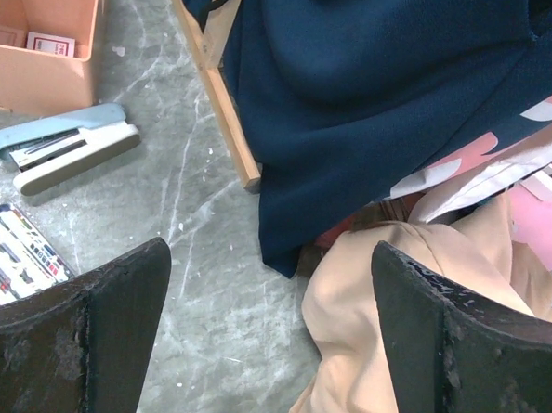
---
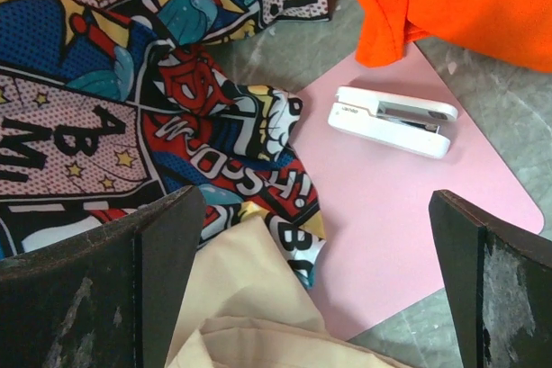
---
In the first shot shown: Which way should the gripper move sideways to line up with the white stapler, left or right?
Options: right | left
left
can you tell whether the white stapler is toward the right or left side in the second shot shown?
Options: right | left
right
